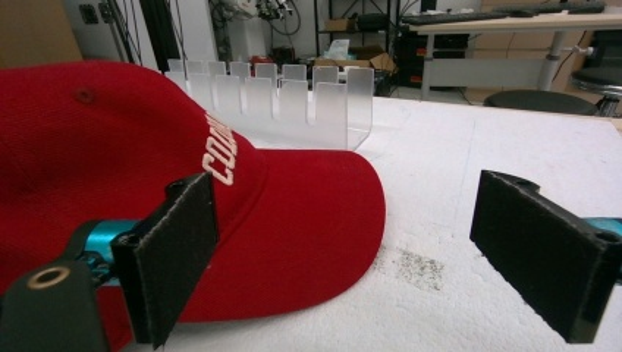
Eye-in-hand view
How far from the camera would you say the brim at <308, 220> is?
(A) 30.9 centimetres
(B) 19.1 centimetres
B
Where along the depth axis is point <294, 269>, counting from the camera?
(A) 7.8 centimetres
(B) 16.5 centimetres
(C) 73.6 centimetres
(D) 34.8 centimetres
B
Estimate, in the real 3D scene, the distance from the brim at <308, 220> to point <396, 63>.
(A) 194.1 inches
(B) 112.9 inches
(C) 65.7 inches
B
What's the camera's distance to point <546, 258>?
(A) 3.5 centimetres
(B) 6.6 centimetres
B
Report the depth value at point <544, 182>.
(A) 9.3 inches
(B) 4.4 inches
A
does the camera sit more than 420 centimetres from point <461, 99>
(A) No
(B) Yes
A
